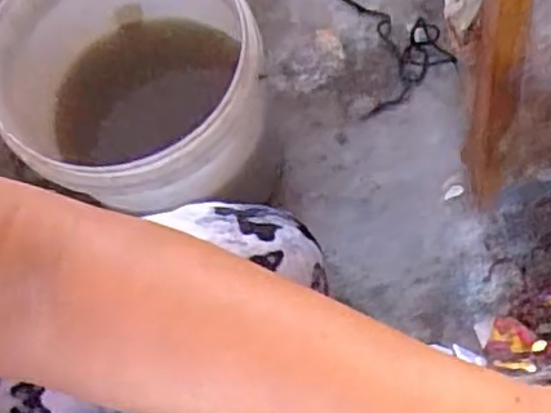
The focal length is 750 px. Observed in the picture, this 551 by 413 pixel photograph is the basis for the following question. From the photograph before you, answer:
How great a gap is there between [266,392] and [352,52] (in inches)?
28.38

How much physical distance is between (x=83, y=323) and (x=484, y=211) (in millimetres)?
634

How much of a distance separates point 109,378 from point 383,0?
0.801 m

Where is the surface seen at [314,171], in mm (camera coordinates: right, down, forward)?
(52, -43, 939)

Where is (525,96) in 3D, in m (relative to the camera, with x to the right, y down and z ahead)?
(0.217, -0.096, 0.626)

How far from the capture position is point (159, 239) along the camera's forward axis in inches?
13.96

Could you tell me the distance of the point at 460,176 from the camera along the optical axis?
90.1cm

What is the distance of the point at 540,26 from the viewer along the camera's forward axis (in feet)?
1.758

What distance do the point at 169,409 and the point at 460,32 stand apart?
18.93 inches

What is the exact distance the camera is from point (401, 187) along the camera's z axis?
35.97 inches

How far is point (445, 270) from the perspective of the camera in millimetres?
857

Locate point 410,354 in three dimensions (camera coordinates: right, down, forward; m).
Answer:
(0.060, 0.065, 0.322)

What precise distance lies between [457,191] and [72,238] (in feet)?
2.063

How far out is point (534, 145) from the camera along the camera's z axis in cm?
71.3

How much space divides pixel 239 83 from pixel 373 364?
0.432m

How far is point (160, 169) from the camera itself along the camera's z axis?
71.9 centimetres

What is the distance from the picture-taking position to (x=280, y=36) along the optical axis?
1020 mm

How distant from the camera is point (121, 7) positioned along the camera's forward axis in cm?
90.8
